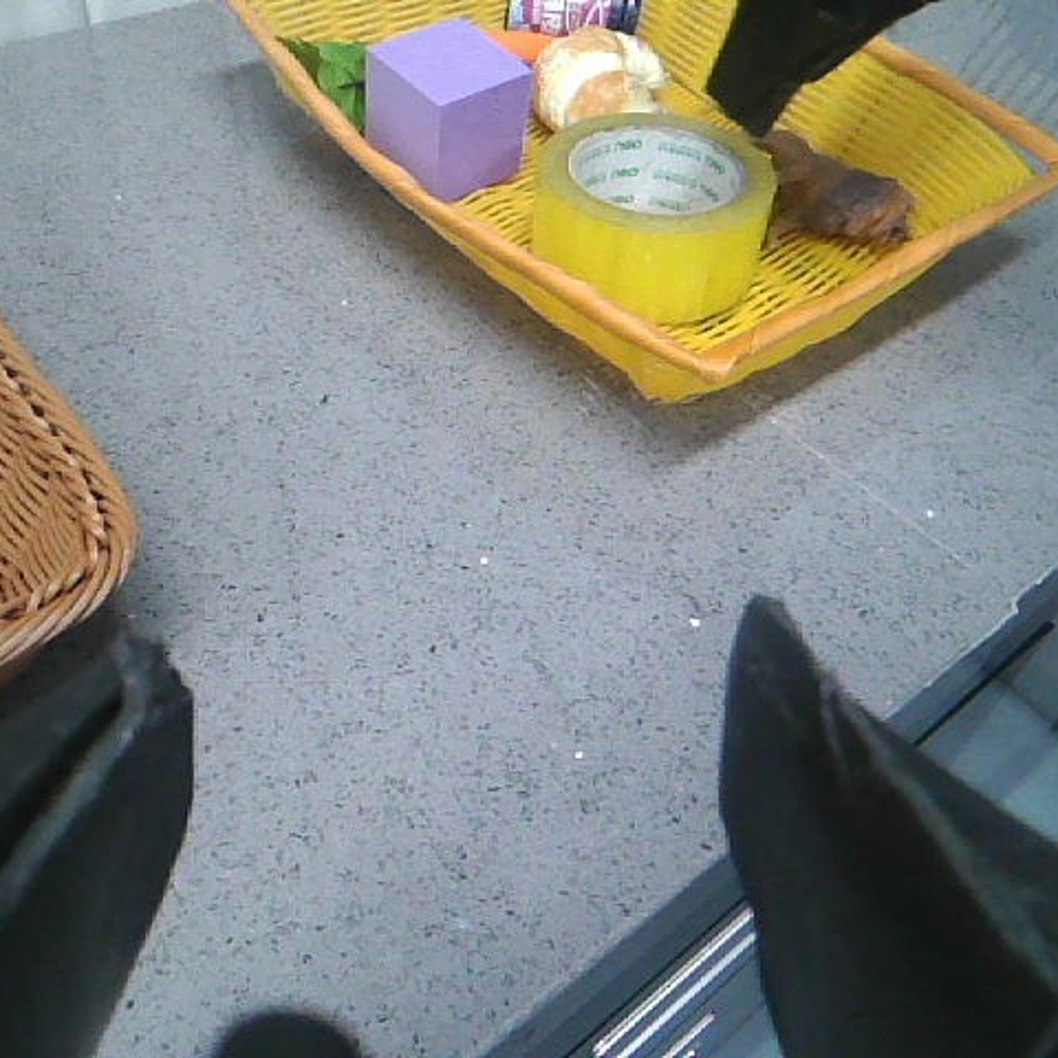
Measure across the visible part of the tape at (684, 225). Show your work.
True size ~ 10.3 cm
Edges: (539, 184), (761, 242)
Apparent size = sqrt((761 - 539)**2 + (242 - 184)**2) = 229 px
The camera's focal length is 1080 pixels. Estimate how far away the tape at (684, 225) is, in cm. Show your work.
Depth = focal length * true size / apparent size = 1080 * 10.3 / 229 = 48.6 cm
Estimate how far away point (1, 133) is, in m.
0.597
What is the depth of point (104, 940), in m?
0.093
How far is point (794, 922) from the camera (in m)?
0.095
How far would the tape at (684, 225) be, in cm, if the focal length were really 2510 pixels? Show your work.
Depth = focal length * true size / apparent size = 2510 * 10.3 / 229 = 112.9 cm
